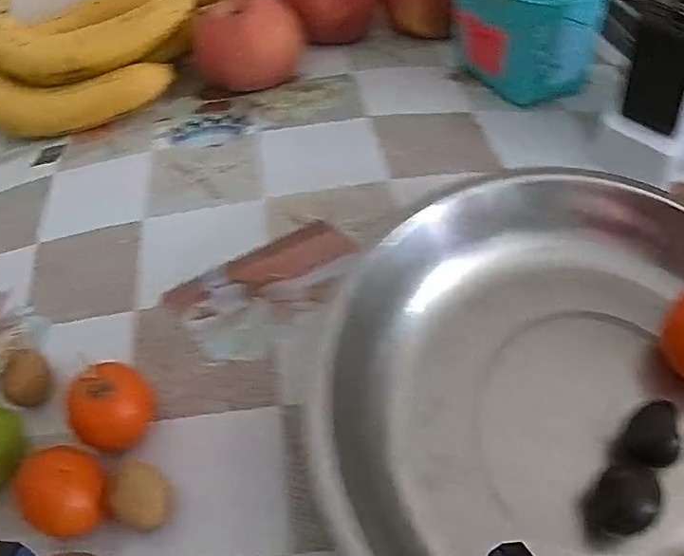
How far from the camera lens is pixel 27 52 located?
1.132ft

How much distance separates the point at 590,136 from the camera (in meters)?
0.335

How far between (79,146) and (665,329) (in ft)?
1.189

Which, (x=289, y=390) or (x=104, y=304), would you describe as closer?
(x=289, y=390)

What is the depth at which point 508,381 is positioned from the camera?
9.05 inches

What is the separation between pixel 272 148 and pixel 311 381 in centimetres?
17.8

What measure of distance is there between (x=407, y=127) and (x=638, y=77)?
140 mm

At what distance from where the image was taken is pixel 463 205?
25.5 cm

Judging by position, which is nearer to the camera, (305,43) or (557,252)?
(557,252)

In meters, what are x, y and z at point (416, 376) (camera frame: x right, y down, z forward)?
(0.031, 0.039, 0.231)

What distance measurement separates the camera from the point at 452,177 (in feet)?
1.012

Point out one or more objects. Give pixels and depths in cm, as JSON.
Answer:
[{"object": "teal box", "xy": [530, 22], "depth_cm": 30.7}, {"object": "metal bowl", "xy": [412, 401], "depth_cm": 22.4}]

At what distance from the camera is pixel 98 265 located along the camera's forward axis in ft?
0.943

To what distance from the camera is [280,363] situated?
24.2 centimetres

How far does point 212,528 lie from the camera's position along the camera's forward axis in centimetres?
19.7

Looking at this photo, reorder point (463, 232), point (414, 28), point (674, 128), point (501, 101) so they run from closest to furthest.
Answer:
point (463, 232) < point (674, 128) < point (501, 101) < point (414, 28)

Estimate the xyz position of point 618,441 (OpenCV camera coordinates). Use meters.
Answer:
(0.113, 0.060, 0.210)

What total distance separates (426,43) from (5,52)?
30.5 centimetres
